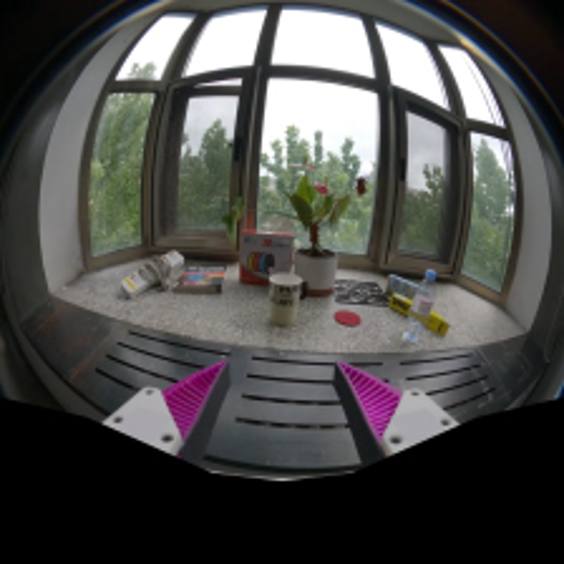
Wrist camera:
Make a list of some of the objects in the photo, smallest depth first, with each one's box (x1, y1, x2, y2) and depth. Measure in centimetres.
- clear plastic water bottle: [403, 269, 436, 342]; 51.7 cm
- white mug: [269, 272, 307, 325]; 57.6 cm
- small flat box: [426, 312, 451, 335]; 59.9 cm
- red round coaster: [335, 310, 360, 327]; 67.2 cm
- potted plant: [274, 174, 365, 297]; 71.4 cm
- yellow box: [388, 292, 451, 335]; 72.8 cm
- small flat box: [388, 292, 413, 315]; 72.8 cm
- potted plant: [222, 196, 244, 249]; 77.3 cm
- small flat box: [174, 264, 227, 295]; 82.3 cm
- red and white box: [239, 229, 295, 285]; 84.5 cm
- black patterned trivet: [335, 279, 388, 307]; 88.0 cm

